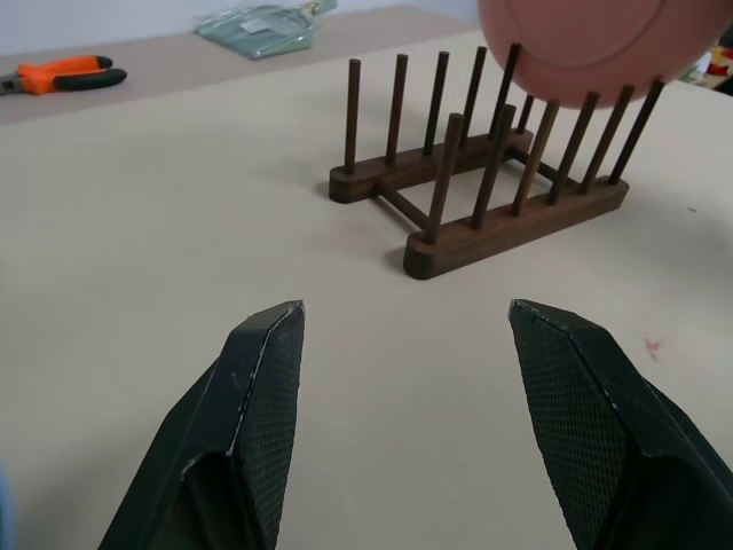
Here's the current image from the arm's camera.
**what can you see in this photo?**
a dark wooden rack with upright pegs, a pink round plate-like item, an orange-handled hand tool and a clear greenish plastic packet on a pale table, with the black gripper jaws in front.

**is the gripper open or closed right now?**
it's open

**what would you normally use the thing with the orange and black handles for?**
gripping or cutting things

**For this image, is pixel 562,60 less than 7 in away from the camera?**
No

